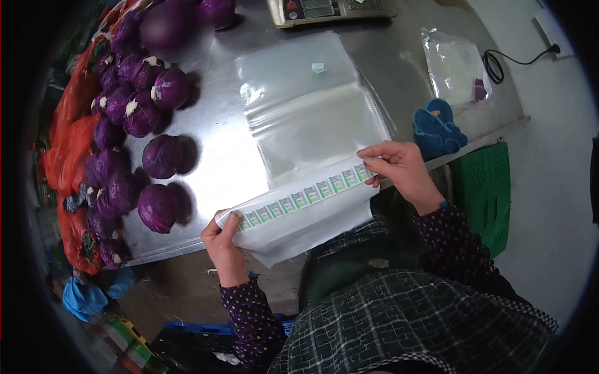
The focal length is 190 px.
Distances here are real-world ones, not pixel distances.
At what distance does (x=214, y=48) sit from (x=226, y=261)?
21.21 inches

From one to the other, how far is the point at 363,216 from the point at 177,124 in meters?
0.547

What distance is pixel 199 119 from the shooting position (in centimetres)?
41.1

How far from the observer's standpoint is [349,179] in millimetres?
276

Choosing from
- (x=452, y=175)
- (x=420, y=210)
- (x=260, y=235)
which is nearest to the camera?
(x=420, y=210)

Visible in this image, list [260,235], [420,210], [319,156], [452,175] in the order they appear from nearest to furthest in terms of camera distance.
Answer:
[420,210] → [260,235] → [319,156] → [452,175]

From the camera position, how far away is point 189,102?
398 millimetres

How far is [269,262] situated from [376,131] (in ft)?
1.220

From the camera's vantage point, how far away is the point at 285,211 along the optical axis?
285 millimetres

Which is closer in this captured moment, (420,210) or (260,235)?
(420,210)

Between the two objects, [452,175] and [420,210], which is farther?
[452,175]

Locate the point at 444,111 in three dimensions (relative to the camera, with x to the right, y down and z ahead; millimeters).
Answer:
(332, -181, 389)

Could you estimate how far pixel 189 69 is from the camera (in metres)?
0.393

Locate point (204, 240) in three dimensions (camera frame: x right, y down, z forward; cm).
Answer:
(-18.6, 9.9, 27.2)

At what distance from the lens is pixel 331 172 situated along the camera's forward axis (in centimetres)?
27.6

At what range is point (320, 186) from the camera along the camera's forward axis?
0.277m

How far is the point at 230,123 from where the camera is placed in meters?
0.407

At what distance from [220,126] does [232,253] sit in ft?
0.990

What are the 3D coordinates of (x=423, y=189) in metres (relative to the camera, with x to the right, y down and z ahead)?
(0.152, 0.011, 0.239)

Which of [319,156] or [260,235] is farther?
[319,156]

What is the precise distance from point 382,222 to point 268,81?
51.4cm

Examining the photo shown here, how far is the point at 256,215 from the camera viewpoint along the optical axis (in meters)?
0.284

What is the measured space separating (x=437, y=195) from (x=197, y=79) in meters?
0.601
